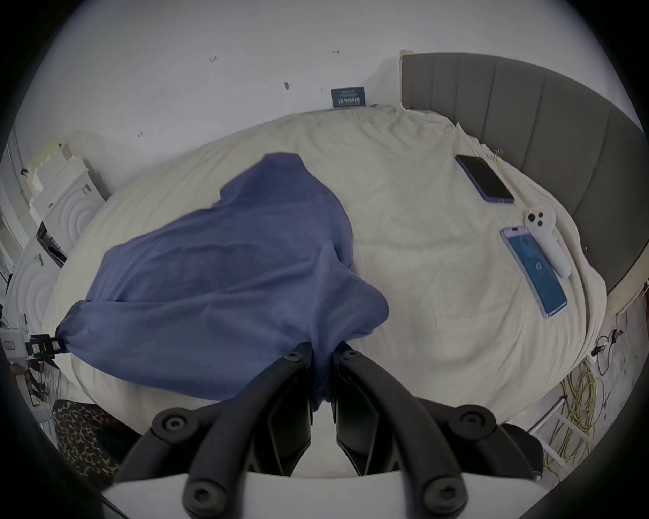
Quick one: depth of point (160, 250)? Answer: 0.27m
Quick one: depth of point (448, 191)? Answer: 0.29m
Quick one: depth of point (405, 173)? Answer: 0.33m
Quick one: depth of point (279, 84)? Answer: 0.73m
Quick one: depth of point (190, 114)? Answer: 0.74m
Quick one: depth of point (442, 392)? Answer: 0.13m
